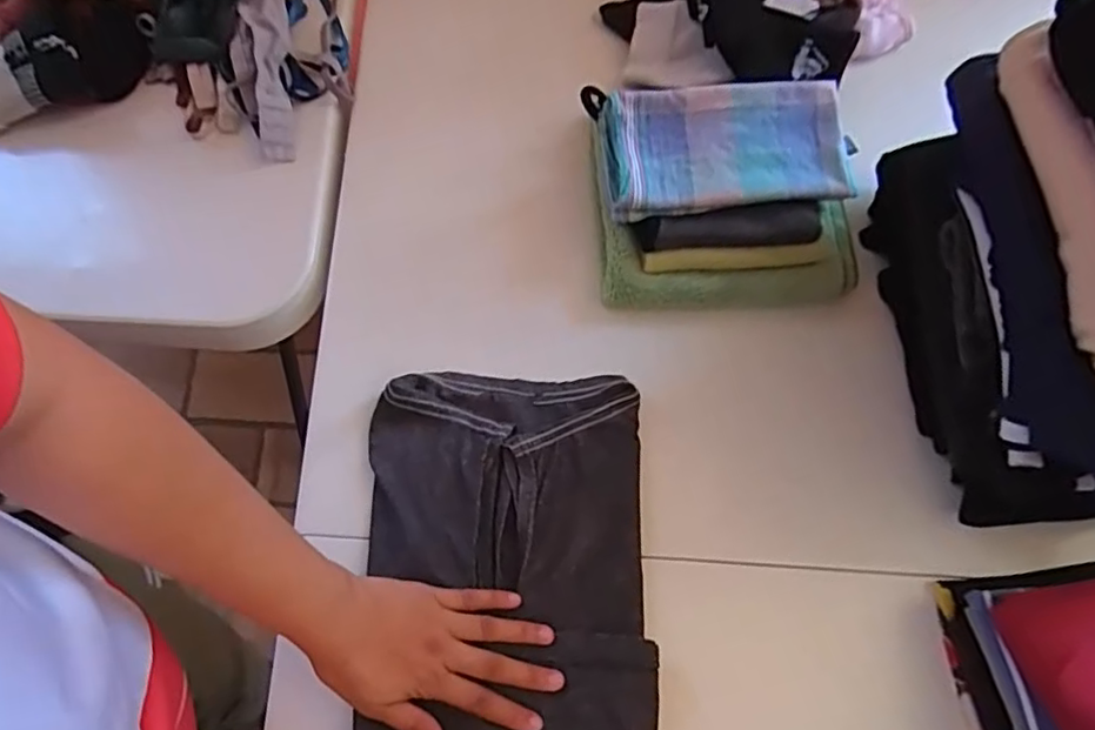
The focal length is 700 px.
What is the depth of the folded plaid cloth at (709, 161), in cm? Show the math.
Opposite edges: (601, 159), (843, 133)
Real size ≈ 18.9 cm
Apparent size = √((843 − 601)² + (159 − 133)²) = 243 px
Depth = focal length × real size ÷ apparent size = 700 × 18.9 ÷ 243 = 54.4 cm
